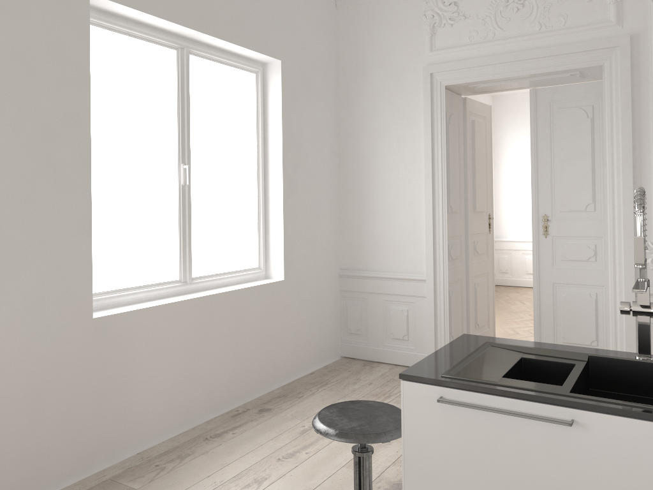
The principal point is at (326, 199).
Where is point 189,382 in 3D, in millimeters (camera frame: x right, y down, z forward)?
(-886, 1182, 3651)

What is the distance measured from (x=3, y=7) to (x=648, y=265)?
424cm

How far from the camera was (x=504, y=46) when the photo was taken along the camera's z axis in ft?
14.7

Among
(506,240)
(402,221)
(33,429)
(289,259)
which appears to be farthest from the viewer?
(506,240)

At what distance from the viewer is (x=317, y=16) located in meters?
5.02

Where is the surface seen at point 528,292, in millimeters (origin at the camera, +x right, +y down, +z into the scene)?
(3189, 1459, 8880)

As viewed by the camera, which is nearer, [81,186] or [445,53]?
[81,186]

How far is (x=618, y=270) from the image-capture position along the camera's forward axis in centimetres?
404

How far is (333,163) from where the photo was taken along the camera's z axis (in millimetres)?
5222

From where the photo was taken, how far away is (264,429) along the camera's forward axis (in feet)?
11.8

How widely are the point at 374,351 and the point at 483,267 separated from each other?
1.39 metres

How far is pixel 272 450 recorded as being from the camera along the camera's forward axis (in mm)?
3271

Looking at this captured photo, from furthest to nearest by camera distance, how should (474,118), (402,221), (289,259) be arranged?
1. (474,118)
2. (402,221)
3. (289,259)

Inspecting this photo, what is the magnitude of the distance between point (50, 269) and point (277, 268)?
6.54ft

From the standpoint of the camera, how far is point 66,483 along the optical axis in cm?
291

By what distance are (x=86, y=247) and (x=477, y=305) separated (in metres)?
3.67

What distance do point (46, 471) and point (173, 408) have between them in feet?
2.74

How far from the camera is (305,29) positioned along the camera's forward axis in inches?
191

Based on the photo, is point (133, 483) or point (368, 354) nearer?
point (133, 483)

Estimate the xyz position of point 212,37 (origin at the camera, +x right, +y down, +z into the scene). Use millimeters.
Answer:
(-795, -1124, 3917)

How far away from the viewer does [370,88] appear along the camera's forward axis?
513 cm

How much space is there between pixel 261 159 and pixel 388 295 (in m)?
1.66

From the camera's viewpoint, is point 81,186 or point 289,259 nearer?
point 81,186
